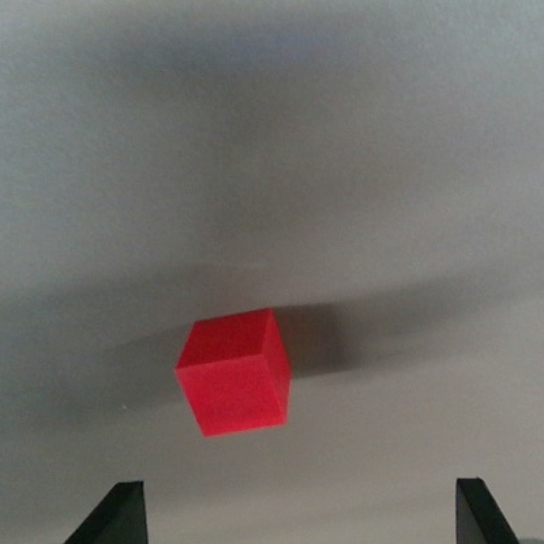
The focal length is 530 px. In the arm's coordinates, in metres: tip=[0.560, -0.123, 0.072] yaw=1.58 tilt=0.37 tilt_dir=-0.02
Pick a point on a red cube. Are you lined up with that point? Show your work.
Red cube: at (235, 374)
Where the gripper would land: (310, 351)
Gap right in the image ≈ -0.027 m
Gap up in the image ≈ 0.013 m, after correcting for the viewing angle (in raw pixels, the point is below the landing spot)
Image right, in the arm's axes = (cos(yaw), sin(yaw)) = (cos(1.58), sin(1.58)) = (-0.009, 1.000)
Image up, in the arm's axes = (-sin(yaw), cos(yaw)) = (-1.000, -0.009)
Move = gap right × image right + gap up × image up = -0.027 × (-0.009, 1.000) + 0.013 × (-1.000, -0.009) = (-0.013, -0.027) m
Goal = tip + move = (0.560, -0.123) + (-0.013, -0.027) = (0.547, -0.150) m
Length of the move = √((-0.013)² + (-0.027)²) = 0.030 m
Lined up (within 0.02 m)? 0.030 ≥ 0.02, so no
